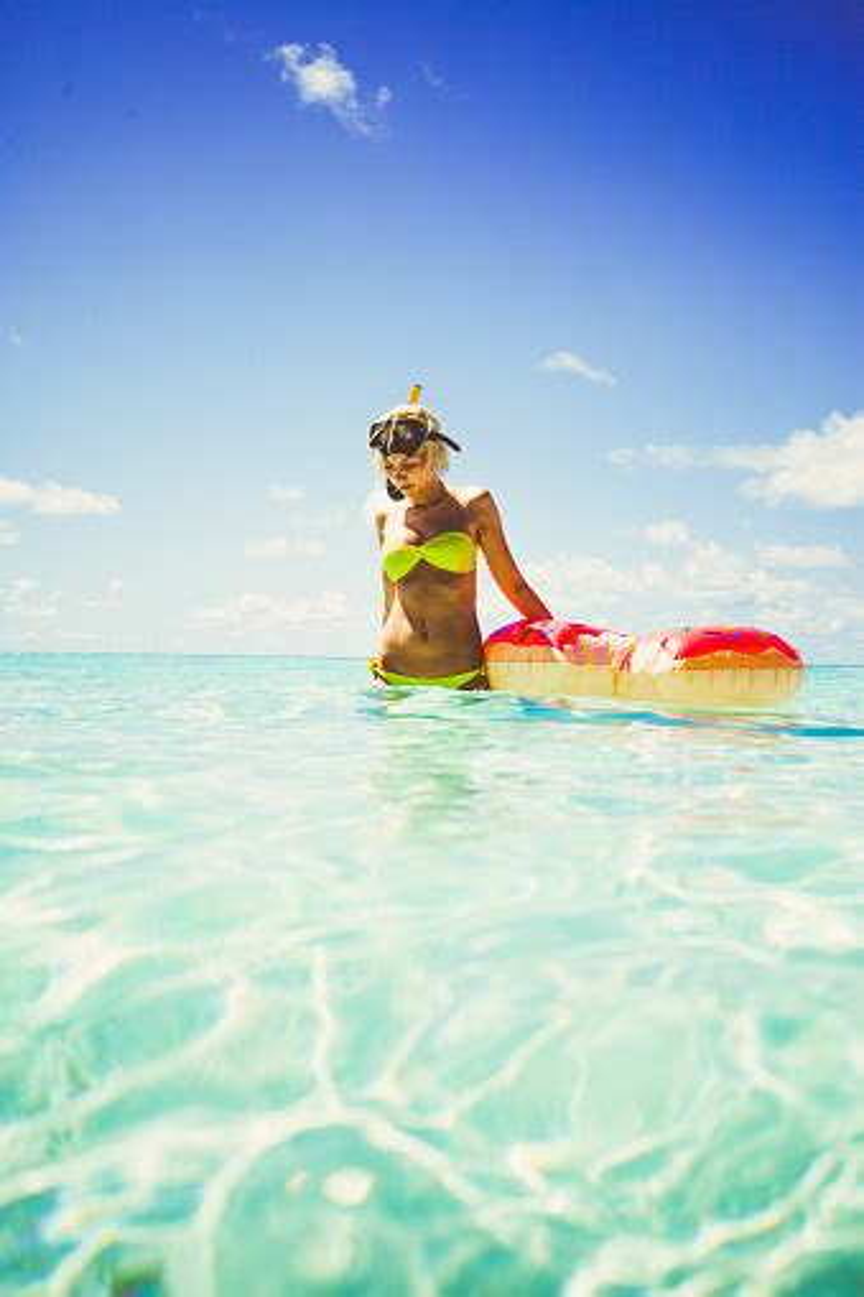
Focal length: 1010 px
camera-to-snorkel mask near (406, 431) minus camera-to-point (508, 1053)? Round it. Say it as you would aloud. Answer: two hundred centimetres
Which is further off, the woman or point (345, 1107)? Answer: the woman
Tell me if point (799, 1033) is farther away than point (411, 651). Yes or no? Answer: no
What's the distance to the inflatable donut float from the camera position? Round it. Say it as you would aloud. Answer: three hundred two centimetres
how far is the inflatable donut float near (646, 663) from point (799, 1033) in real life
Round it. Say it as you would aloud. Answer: one hundred eighty-six centimetres
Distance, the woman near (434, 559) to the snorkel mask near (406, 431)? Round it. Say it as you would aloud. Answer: forty-one centimetres
